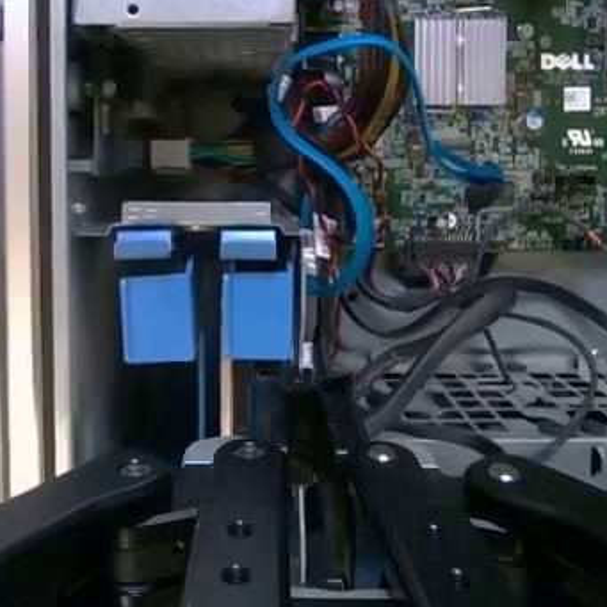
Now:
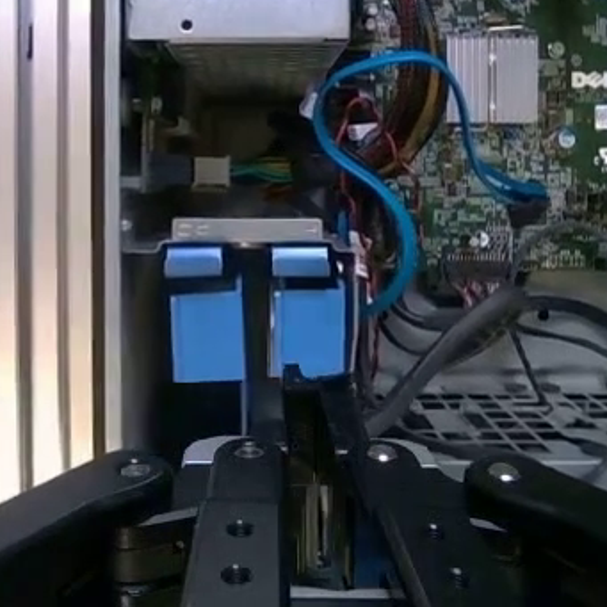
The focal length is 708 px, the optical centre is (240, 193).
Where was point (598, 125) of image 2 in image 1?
[567, 107]
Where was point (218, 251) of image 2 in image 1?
[167, 234]
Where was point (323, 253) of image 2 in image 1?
[270, 237]
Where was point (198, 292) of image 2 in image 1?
[148, 275]
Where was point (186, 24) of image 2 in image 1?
[131, 8]
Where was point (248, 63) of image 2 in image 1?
[202, 46]
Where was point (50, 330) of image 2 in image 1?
[23, 310]
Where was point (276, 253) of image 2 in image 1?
[225, 236]
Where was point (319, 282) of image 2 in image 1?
[267, 265]
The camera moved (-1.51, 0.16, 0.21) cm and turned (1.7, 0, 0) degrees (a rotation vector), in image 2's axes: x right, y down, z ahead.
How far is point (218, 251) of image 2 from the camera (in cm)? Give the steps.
In image 1: (167, 234)
Lens distortion: small
Without the rotation = (167, 234) rotated by (-1.7, 0, 0) degrees = (167, 255)
Disparity in x = 167 - 218 = -51 px
Pixels from centre = 167 - 240 = -73 px
Depth = (focal length * move right - pixels from centre * move ahead) / disparity = (708 * (-1.51) - (-73) * 0.21) / (-51) = (-1069.08 - (-15.33)) / (-51) = -1053.75 / (-51) = 20.7 cm
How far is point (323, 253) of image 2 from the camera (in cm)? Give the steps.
In image 1: (270, 237)
Lens distortion: small
Without the rotation = (270, 237) rotated by (-1.7, 0, 0) degrees = (270, 258)
Disparity in x = 270 - 323 = -53 px
Pixels from centre = 270 - 240 = 30 px
Depth = (focal length * move right - pixels from centre * move ahead) / disparity = (708 * (-1.51) - 30 * 0.21) / (-53) = (-1069.08 - 6.3) / (-53) = -1075.38 / (-53) = 20.3 cm
